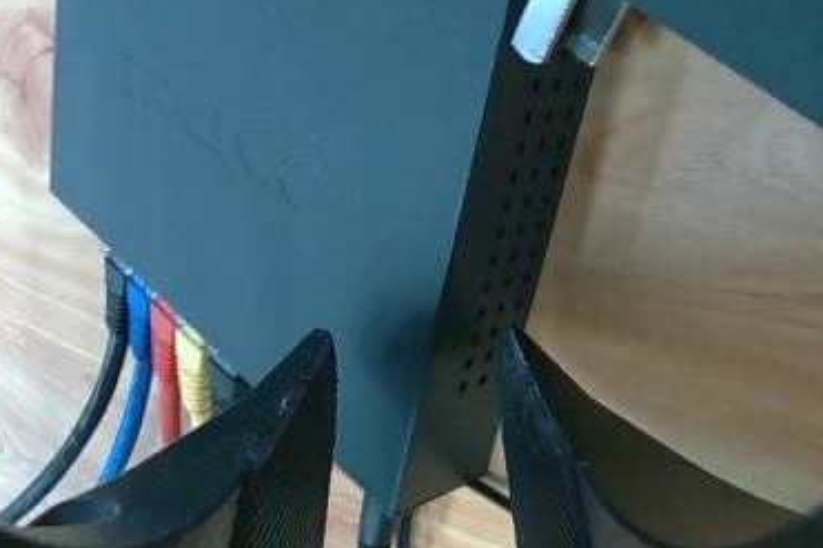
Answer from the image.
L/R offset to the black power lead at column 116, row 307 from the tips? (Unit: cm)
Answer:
From here, 8.8 cm left.
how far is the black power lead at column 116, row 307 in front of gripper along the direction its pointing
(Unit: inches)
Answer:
That'd be 2.5 in.
